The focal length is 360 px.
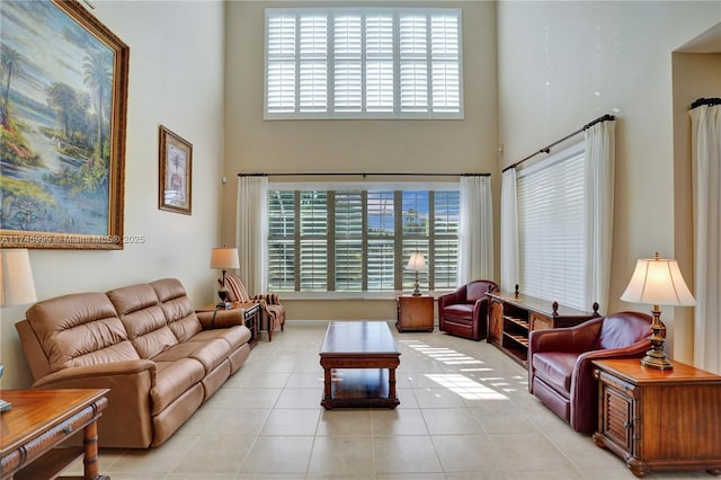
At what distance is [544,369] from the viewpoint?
309 centimetres

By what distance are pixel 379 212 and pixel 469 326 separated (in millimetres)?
2514

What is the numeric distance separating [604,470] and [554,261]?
285 centimetres

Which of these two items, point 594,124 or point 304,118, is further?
point 304,118

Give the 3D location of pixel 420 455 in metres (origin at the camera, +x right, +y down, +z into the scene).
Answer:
(0.41, 1.45, 2.42)

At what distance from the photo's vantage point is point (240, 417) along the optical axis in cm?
298

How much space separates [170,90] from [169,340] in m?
3.07

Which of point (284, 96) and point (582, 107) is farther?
point (284, 96)

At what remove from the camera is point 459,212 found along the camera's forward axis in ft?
21.6

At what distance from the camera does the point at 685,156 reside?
2867 mm

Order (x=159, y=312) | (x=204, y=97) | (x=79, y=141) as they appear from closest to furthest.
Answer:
(x=79, y=141), (x=159, y=312), (x=204, y=97)

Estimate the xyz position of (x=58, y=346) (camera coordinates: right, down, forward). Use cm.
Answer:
(-204, 72, 242)

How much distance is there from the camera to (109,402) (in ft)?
7.83

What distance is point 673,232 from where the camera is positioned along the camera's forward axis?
288 centimetres

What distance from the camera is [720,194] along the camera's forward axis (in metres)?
2.74

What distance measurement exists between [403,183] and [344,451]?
15.9ft

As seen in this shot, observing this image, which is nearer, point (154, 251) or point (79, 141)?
point (79, 141)

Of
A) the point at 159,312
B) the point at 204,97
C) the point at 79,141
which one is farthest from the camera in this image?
the point at 204,97

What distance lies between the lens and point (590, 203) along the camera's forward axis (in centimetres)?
370

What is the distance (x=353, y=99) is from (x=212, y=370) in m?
5.17

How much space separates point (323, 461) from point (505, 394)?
1.95 meters

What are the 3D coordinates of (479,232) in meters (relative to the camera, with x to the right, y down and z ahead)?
(2.12, -0.13, 6.39)

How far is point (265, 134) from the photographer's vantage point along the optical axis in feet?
21.5
